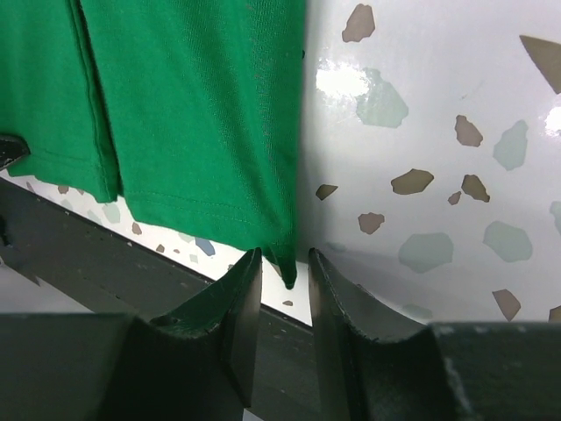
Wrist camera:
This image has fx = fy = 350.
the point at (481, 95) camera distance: 9 cm
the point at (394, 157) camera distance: 11 cm
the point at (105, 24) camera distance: 14 cm
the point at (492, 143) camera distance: 10 cm
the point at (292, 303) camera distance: 18 cm
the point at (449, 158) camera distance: 10 cm
